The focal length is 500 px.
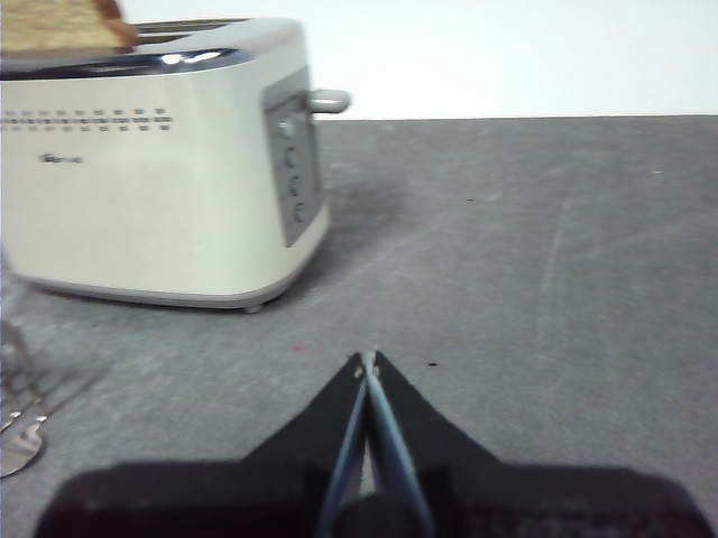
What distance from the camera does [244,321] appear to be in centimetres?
36.4

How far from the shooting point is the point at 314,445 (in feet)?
0.274

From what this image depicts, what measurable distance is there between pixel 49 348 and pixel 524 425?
0.318 meters

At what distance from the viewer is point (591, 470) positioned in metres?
0.058

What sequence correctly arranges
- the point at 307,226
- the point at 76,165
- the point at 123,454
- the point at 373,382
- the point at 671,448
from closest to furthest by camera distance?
the point at 373,382 → the point at 671,448 → the point at 123,454 → the point at 76,165 → the point at 307,226

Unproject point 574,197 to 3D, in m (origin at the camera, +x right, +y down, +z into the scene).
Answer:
(0.200, -0.067, 0.491)

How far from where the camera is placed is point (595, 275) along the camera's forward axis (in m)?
0.378

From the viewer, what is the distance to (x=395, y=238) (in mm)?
453

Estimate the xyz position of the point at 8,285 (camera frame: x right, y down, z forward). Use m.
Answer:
(-0.307, 0.015, 0.434)

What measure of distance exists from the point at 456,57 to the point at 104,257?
0.539 m

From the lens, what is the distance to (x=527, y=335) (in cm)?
32.6

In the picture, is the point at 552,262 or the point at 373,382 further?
the point at 552,262

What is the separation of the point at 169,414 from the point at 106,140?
166mm

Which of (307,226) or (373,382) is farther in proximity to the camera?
(307,226)

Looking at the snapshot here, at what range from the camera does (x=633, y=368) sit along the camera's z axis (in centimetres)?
29.5

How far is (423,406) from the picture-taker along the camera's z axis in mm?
99

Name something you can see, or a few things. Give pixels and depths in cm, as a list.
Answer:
- button (328,101): 35.2 cm

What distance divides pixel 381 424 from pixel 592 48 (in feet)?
2.298
